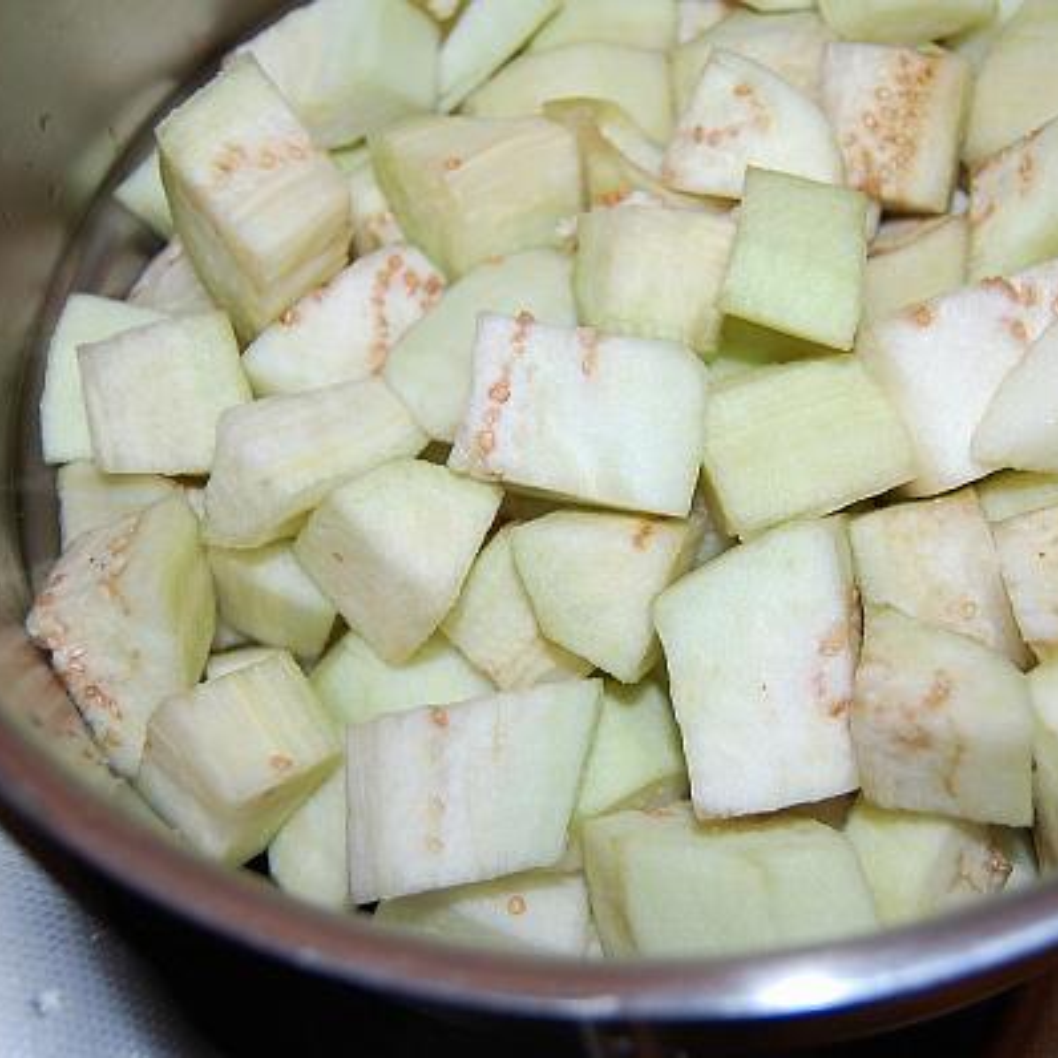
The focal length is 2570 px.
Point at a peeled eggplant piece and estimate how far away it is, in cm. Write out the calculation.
Position in the image: (766, 671)
Endpoints: (750, 814), (780, 527)
Size in pixels = √((780 - 750)² + (814 - 527)²) = 289 px
True size ≈ 3.3 cm
Distance = focal length · true size / size in pixels = 2570 · 3.3 / 289 = 29.3 cm
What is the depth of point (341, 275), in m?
0.330
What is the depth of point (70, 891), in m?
0.315
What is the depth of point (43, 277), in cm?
34.5
